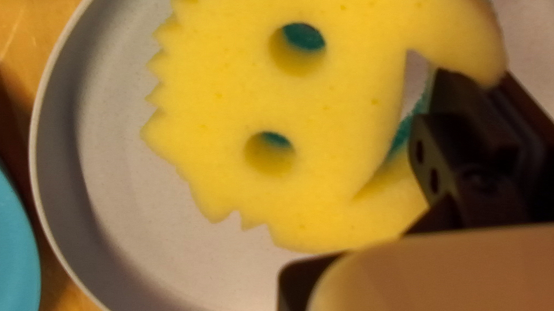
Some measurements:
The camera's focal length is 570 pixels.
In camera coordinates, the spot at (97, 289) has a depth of 258 mm.
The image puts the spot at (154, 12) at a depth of 212 mm.
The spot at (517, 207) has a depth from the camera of 108 mm.
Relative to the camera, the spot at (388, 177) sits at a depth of 164 mm.
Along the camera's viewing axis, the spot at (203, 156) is 162 mm out.
